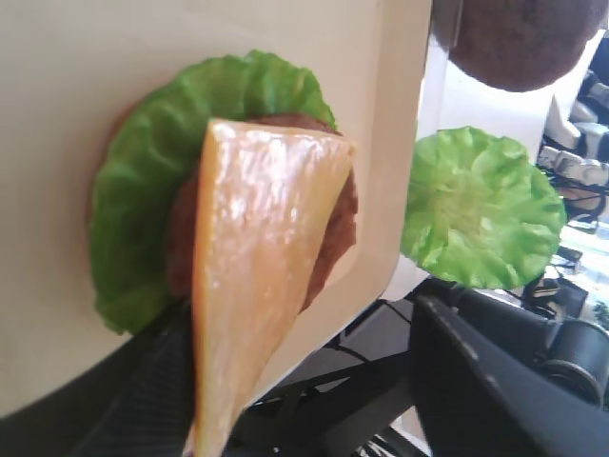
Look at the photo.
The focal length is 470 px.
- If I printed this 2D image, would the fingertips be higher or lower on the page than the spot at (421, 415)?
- higher
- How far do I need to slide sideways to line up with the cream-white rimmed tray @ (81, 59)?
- left: 67 mm
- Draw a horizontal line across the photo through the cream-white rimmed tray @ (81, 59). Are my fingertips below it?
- yes
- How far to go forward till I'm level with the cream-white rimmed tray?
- 43 mm
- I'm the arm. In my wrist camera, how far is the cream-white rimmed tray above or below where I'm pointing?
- up: 60 mm
